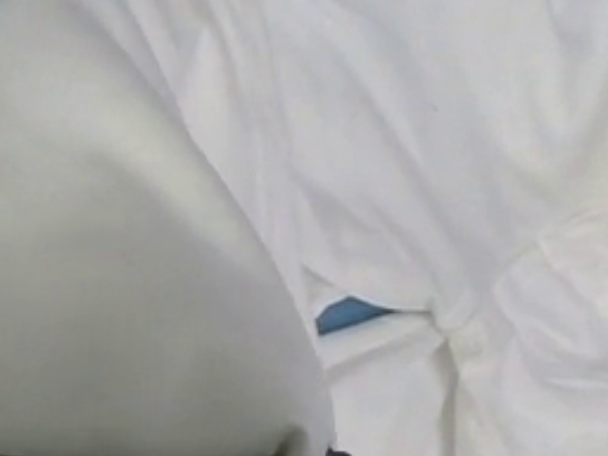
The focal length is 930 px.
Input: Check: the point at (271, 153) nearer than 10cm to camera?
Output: nope
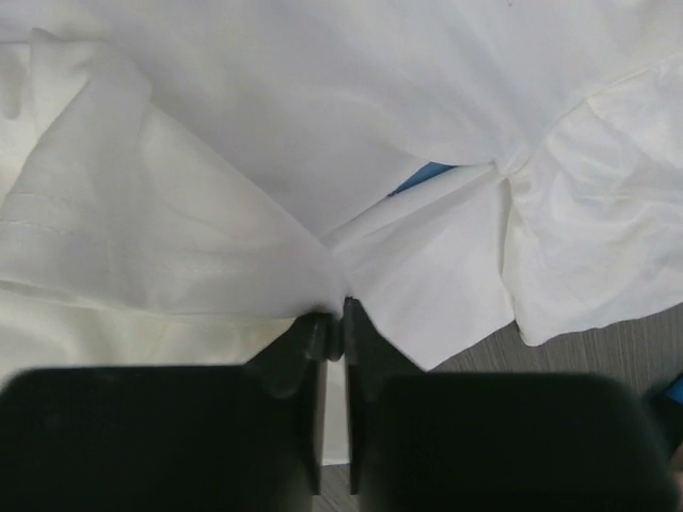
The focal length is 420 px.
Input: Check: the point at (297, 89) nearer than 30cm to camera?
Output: yep
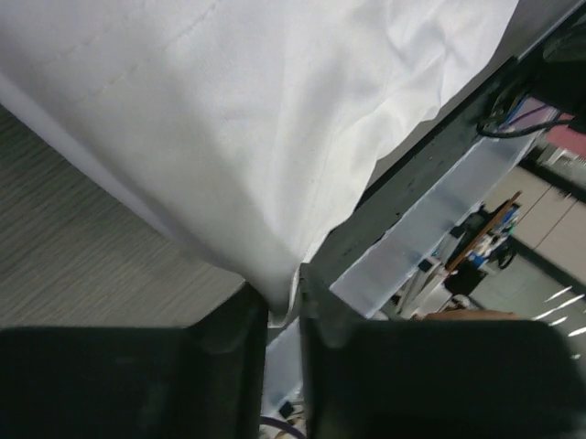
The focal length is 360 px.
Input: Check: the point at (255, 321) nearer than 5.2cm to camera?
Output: nope
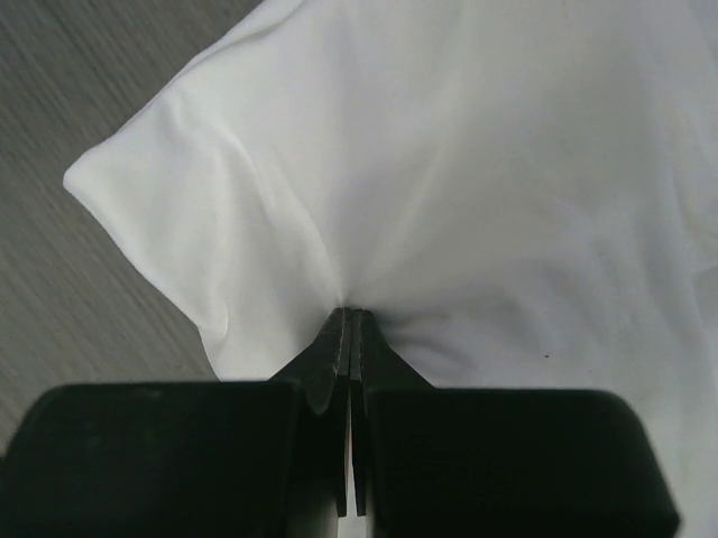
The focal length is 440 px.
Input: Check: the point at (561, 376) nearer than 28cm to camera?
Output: yep
